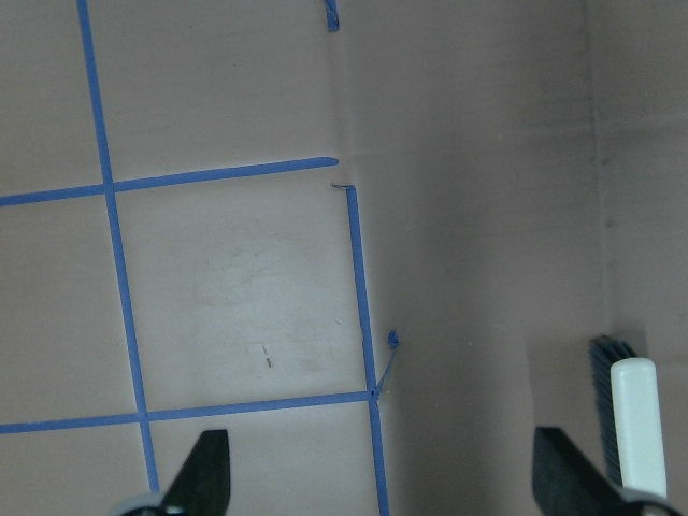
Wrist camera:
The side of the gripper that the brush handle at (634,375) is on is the right.
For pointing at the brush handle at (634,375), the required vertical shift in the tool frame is down.
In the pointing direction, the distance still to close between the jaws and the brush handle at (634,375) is 27.6 centimetres.
